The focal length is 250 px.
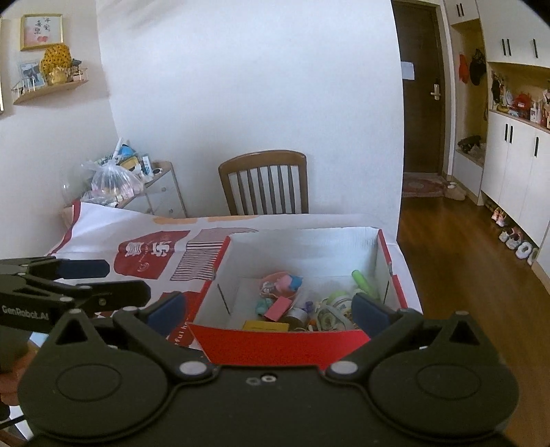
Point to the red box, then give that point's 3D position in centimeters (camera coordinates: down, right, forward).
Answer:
(275,344), at (12.7, 0.7, 27.9)

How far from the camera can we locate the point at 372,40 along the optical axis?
0.87m

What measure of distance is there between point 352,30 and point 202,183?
1155mm

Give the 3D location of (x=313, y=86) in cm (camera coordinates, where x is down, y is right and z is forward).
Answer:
(-70.2, 21.0, 105.3)

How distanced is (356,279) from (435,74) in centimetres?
290.1

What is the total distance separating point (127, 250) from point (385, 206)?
4.195 ft

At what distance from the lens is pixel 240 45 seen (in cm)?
98.1

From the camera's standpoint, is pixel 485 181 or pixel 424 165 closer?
pixel 485 181

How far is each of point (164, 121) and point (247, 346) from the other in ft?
4.41

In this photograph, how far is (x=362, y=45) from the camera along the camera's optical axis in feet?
2.93

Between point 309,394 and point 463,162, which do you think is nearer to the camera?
point 309,394

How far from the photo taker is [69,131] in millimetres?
928

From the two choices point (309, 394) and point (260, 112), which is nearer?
point (309, 394)

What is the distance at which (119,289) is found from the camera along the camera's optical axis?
0.478ft

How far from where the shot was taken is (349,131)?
1.15 m

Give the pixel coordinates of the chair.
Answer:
(265, 182)

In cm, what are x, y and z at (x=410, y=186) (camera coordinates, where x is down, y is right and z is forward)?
(-50.8, 147.6, 235.4)

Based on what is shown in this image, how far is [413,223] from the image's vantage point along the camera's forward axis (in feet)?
6.17

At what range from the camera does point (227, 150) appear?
4.251 ft
